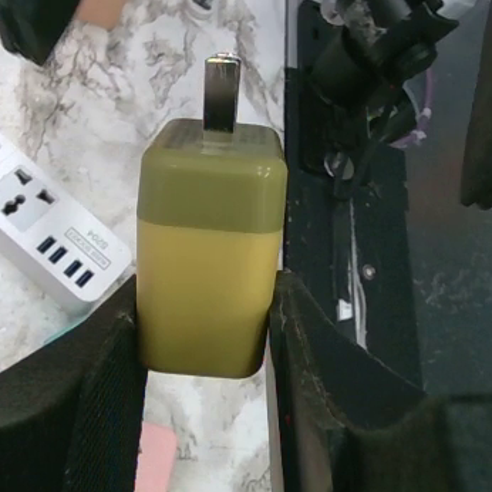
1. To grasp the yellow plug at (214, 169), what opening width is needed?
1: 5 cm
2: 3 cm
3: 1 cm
2
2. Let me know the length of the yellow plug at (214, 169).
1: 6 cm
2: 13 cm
1
